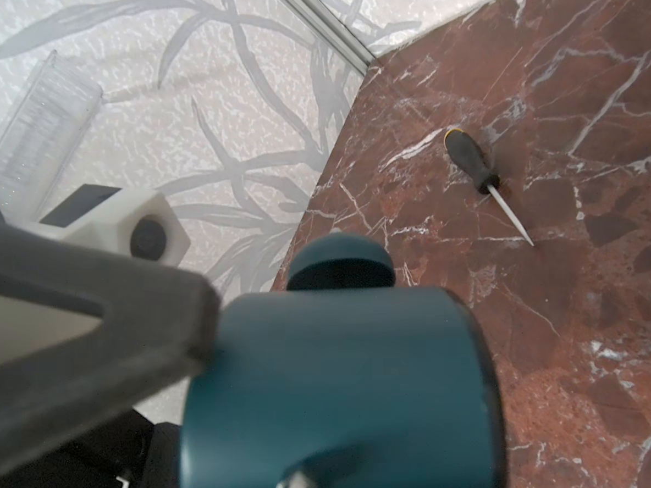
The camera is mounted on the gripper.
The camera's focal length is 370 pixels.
<question>Measure the spot at (344, 200) to the spot at (584, 284), straight line. Measure in m.</question>
<answer>Approx. 0.351 m.</answer>
<question>How far away does the spot at (488, 61) sit from the point where this was shot? Measure in m.</question>
<answer>Approx. 0.414 m.</answer>
<question>If I'm looking through this camera, how far away is the spot at (383, 22)? Measure in m.</question>
<answer>Approx. 0.629 m.</answer>
<question>How far from the camera would you say the spot at (211, 140) is? Measure in m.</question>
<answer>Approx. 0.632 m.</answer>
<question>Between the spot at (62, 276) and the spot at (344, 200), which is further from where the shot was taken?</question>
<answer>The spot at (344, 200).</answer>
